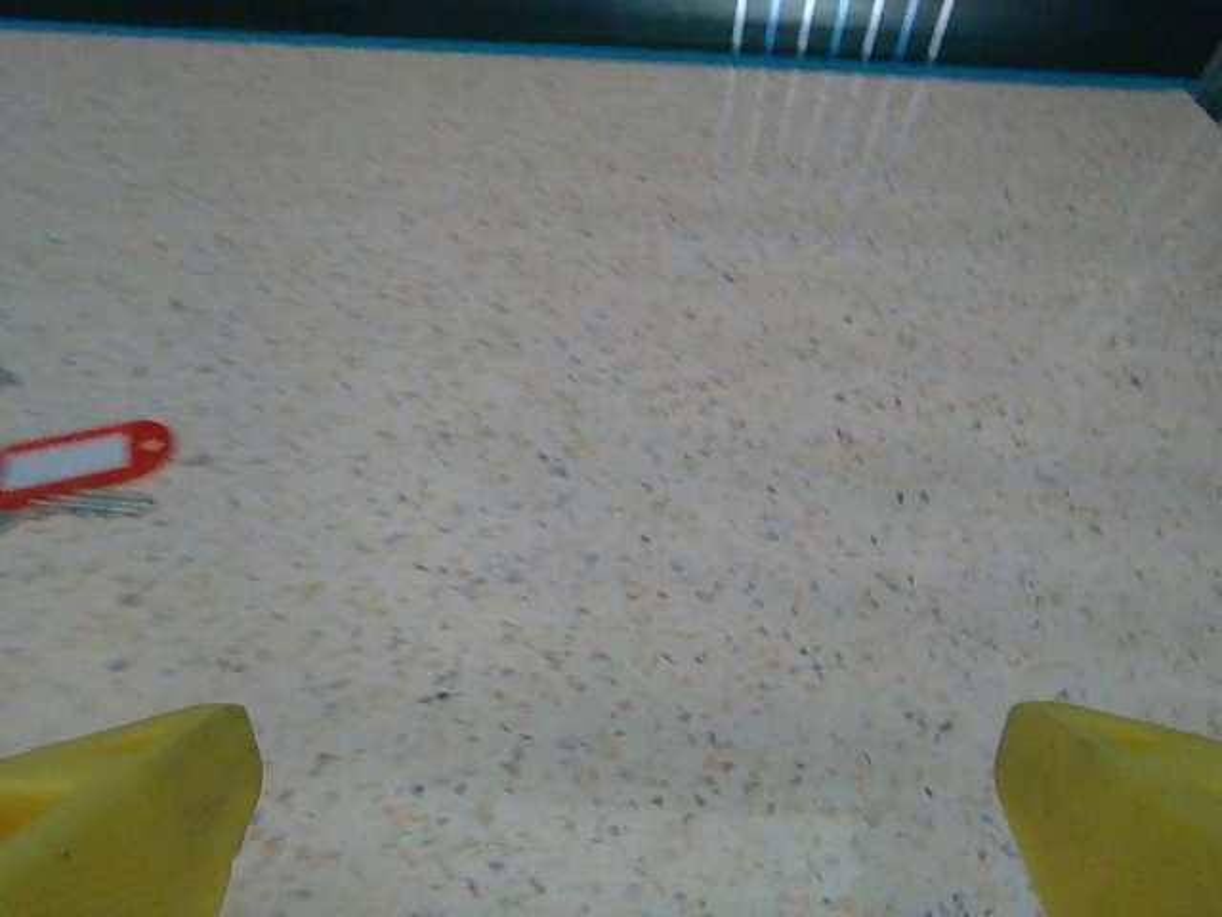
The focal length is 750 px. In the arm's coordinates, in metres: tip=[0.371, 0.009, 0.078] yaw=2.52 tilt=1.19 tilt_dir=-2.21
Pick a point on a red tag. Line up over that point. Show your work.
Red tag: pixel (104, 457)
Where the gripper would land: (611, 880)
Error right in the picture ≈ -0.142 m
Error up in the picture ≈ 0.104 m
Picture right, in the arm's axes = (cos(yaw), sin(yaw)) = (cos(2.52), sin(2.52)) = (-0.813, 0.582)
Picture up, in the arm's axes = (-sin(yaw), cos(yaw)) = (-0.582, -0.813)
Move = error right * picture right + error up * picture up = -0.142 * (-0.813, 0.582) + 0.104 * (-0.582, -0.813) = (0.055, -0.167) m
Target = tip + move = (0.371, 0.009) + (0.055, -0.167) = (0.426, -0.158) m
Length of the move = sqrt(0.055^2 + (-0.167)^2) = 0.176 m
Lined up before the move (within 0.02 m)? 0.176 >= 0.02, so no
